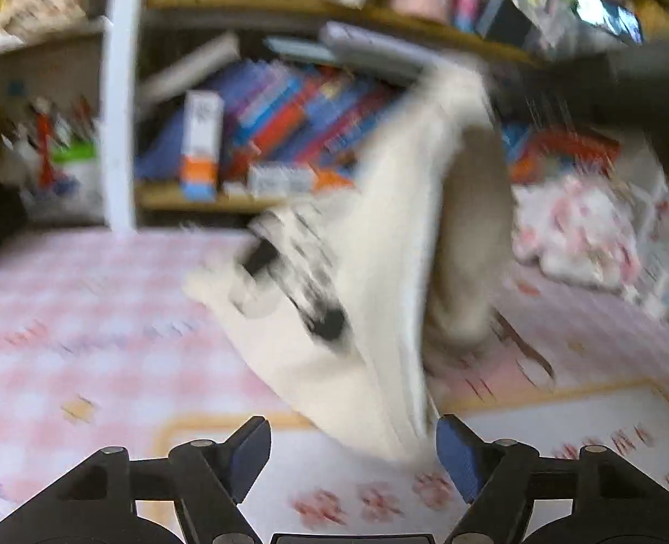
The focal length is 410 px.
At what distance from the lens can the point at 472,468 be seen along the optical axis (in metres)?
0.095

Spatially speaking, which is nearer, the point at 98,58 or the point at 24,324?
the point at 24,324

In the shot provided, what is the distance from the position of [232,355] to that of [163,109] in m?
0.424

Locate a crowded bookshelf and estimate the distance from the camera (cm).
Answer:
(280, 130), 57.9 cm

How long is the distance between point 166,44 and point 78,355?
1.647 ft

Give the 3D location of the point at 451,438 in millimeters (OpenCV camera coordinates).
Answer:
(36, 51, 114)

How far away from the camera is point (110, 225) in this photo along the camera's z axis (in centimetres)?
51.5

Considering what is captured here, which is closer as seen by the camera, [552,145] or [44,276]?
[44,276]

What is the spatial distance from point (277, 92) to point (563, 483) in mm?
591

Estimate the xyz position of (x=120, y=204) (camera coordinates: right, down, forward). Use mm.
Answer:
(-294, -100, 506)

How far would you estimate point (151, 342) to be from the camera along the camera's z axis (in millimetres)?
318

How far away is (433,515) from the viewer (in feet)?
0.673

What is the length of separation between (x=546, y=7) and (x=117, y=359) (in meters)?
0.685

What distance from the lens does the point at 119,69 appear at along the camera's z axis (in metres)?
0.422

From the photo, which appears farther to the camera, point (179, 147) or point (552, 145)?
point (552, 145)

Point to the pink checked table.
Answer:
(52, 331)

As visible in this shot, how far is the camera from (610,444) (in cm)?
27.0

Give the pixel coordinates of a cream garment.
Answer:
[381, 298]

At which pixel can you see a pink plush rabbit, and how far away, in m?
(578, 232), 0.538 m

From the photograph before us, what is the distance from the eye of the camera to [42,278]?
1.278 ft

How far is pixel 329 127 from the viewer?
58.8cm
